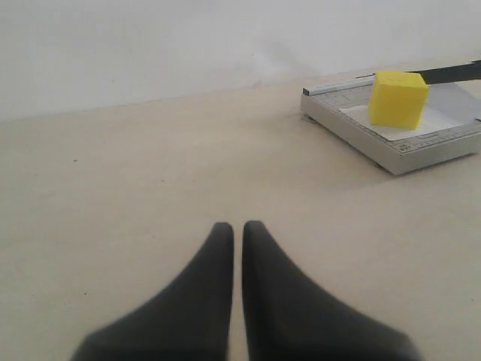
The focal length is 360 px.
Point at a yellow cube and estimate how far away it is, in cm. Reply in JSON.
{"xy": [400, 92], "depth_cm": 48.6}
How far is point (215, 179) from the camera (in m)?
0.463
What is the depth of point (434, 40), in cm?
87.1
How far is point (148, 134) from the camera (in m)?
0.557
